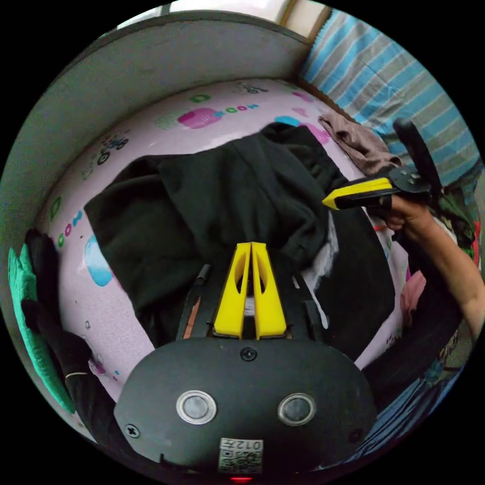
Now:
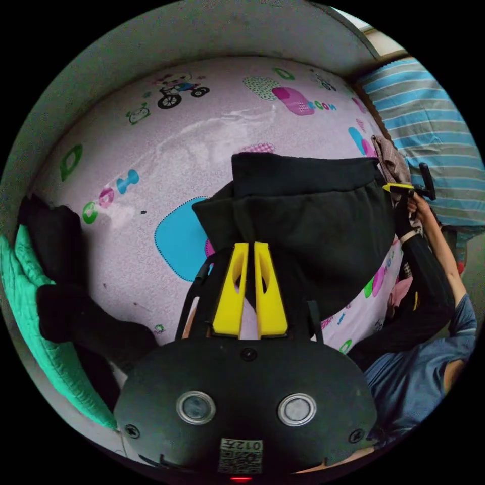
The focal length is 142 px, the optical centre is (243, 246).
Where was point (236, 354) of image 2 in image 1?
on the gripper
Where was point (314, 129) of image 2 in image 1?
[217, 132]
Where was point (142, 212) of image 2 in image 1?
[81, 237]
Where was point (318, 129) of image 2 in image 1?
[223, 130]
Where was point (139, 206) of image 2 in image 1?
[80, 233]
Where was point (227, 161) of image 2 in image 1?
hidden
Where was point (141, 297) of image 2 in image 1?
[78, 297]
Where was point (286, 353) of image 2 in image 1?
on the gripper
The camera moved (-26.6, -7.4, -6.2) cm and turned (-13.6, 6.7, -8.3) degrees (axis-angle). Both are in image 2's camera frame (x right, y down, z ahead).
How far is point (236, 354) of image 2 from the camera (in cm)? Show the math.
In image 1: it moves with the camera, so can't triangulate
Estimated depth ≈ 4.7 cm
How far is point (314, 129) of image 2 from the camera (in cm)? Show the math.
In image 1: (217, 132)
Lens distortion: too large to triangulate
Estimated depth ≈ 30.4 cm
